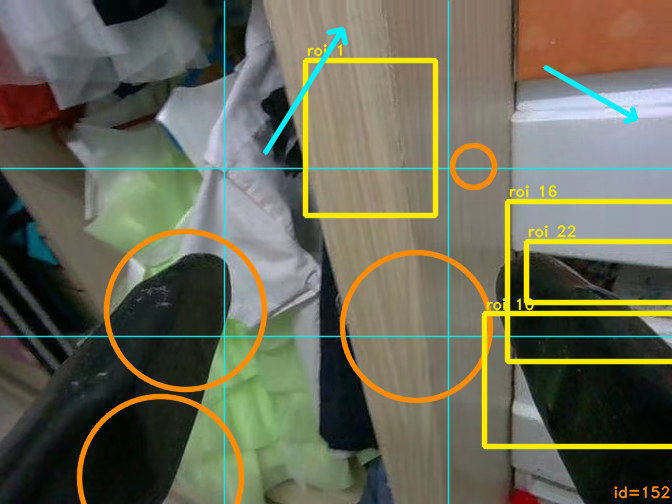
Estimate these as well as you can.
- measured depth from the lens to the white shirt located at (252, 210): 423 mm.
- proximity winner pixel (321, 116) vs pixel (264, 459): Pixel (321, 116).
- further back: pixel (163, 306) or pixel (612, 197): Pixel (612, 197).
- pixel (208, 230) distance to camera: 434 mm.
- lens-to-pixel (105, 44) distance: 413 mm.
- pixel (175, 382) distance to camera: 69 mm.
